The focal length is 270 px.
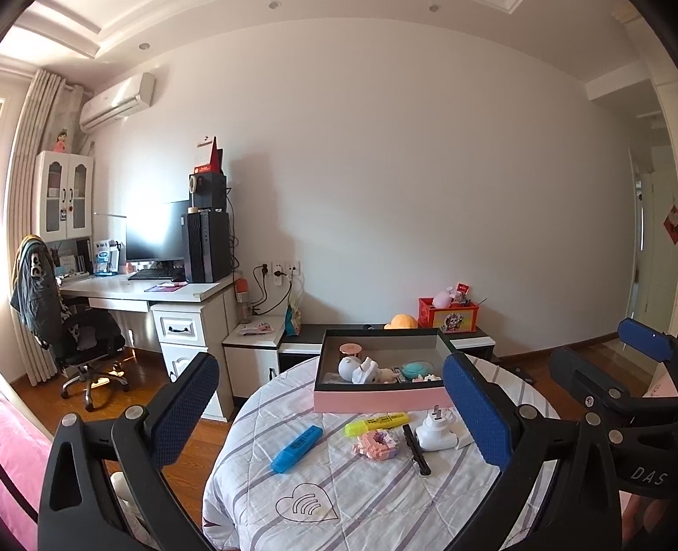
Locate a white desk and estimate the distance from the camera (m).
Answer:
(160,295), 1.093 m

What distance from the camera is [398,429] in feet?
1.211

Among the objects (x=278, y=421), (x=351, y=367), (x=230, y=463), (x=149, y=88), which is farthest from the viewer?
(x=149, y=88)

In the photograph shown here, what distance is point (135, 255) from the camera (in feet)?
4.676

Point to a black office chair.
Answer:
[81,338]

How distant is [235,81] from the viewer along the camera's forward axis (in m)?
1.416

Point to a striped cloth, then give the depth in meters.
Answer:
[379, 505], 0.225 meters

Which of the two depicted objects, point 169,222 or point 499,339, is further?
point 499,339

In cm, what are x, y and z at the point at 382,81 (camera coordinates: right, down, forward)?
(30.2, -128.3, 143.7)

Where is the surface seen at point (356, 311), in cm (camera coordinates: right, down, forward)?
(11.0, 22.1, 166.5)

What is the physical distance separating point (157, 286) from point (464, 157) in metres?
1.995

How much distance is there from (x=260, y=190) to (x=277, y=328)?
0.831 metres

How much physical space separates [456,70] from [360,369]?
2.078 m

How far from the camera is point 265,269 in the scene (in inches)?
63.38

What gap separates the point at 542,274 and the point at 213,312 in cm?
222.2

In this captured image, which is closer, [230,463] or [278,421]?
[230,463]

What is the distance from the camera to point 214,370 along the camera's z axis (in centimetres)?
9.7

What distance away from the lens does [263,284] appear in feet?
5.303

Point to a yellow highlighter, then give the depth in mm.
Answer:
(377, 423), 371 mm

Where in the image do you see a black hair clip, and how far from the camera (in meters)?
(416, 449), 0.307 meters

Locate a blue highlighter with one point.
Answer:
(297, 443)

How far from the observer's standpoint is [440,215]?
62.14 inches

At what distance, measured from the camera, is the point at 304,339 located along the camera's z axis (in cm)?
144.8
